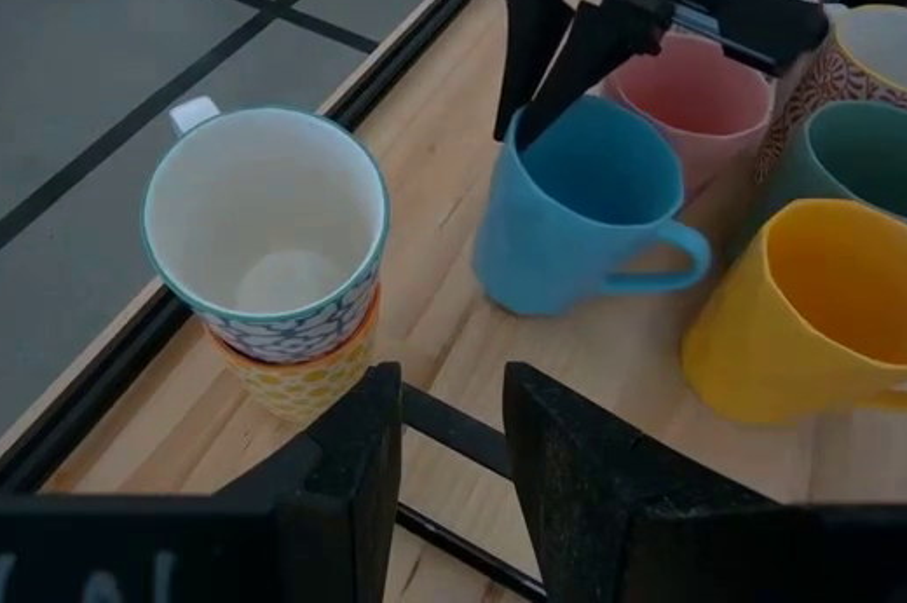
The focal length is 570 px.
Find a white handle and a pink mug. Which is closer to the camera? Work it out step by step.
White handle: pixel (194, 112), depth ≈ 21.9 cm
Pink mug: pixel (703, 96), depth ≈ 32.4 cm
Comparison: 21.9 < 32.4
Closer to the camera: white handle
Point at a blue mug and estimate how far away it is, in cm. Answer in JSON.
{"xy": [586, 196], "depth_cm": 31.3}
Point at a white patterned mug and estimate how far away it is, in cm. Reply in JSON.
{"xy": [264, 201], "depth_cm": 23.6}
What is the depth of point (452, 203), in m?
0.432
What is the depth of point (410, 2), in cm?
201.8
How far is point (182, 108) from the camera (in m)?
0.222
